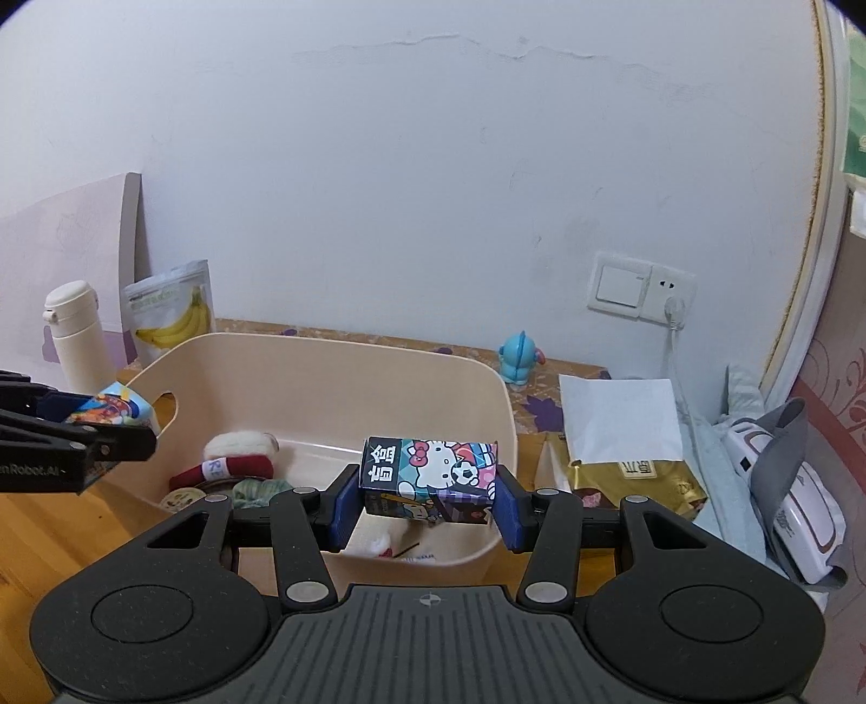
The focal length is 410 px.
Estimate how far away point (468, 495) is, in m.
0.122
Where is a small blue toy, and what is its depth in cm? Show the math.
Pixel: (518, 355)
Edge pixels: (503, 345), (530, 371)
Span in pixels = √((530 − 503)² + (371 − 345)²) = 37 px
Actual span ≈ 4.9 cm
Distance = focal length × actual span ÷ span in pixels = 410 × 4.9 ÷ 37 = 54.3 cm
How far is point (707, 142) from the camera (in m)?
0.400
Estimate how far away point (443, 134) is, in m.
0.468
